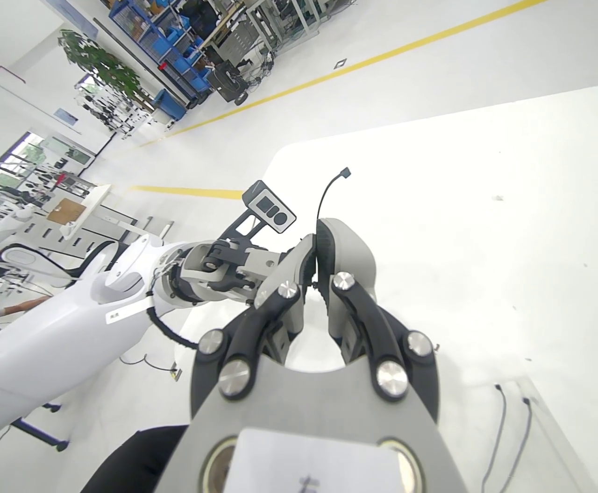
Work out how far the surface at <518, 115> is from the camera's viewpoint. -> 32.1 centimetres
Give me the depth of the surface at <110, 173>. -> 470.3 centimetres
Out of the surface at <275, 138> and the surface at <274, 179>, which is closer in? -> the surface at <274, 179>
Determine whether the surface at <366, 132> or the surface at <496, 126> is closer to the camera. -> the surface at <496, 126>
How far does the camera sit from the surface at <409, 72>? -> 158.1 centimetres
